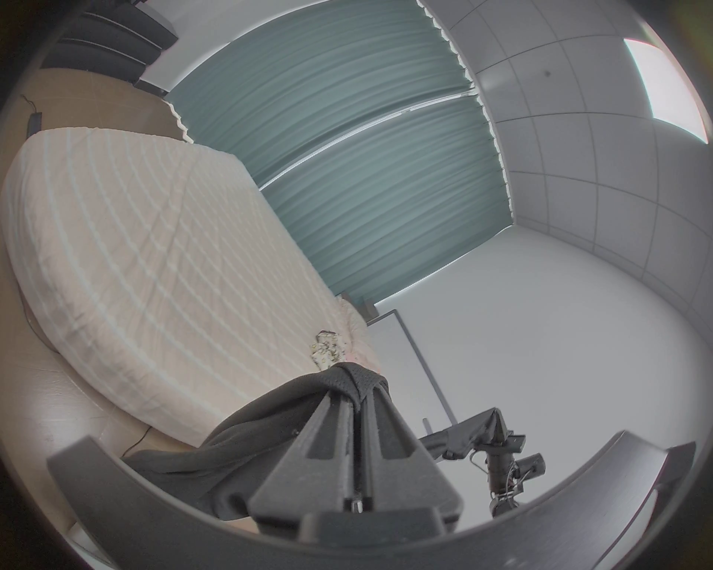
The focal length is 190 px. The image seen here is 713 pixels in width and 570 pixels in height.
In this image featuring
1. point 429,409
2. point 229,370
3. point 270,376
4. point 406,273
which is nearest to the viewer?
point 229,370

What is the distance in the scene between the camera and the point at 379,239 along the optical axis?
203.1 centimetres

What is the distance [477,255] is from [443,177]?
1.021 metres

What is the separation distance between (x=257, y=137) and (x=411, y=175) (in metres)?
1.525

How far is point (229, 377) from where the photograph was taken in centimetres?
40.1

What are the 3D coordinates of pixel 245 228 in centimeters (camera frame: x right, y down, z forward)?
(-55.1, -28.0, 85.8)

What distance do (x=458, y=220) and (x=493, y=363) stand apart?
1624 mm

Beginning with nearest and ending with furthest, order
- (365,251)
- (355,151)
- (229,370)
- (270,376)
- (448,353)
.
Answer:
1. (229,370)
2. (270,376)
3. (448,353)
4. (355,151)
5. (365,251)

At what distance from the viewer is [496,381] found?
40.92 inches

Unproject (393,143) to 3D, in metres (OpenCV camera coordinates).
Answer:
(0.360, -1.359, 1.581)

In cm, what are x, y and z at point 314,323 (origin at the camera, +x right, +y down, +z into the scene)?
(-24.0, 22.4, 108.6)

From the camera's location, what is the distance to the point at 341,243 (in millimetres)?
1990

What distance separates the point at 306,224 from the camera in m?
1.838

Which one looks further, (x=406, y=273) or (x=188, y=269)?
(x=406, y=273)

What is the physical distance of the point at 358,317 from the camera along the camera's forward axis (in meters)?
1.849

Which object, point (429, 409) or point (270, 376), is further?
point (429, 409)

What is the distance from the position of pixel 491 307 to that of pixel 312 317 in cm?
153.1

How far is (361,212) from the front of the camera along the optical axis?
186.7 cm

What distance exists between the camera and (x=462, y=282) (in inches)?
75.89

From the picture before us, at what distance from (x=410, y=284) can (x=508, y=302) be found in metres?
1.153

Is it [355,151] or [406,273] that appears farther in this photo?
[406,273]

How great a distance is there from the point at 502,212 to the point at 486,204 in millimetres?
322

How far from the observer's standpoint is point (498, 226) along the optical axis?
215.3cm
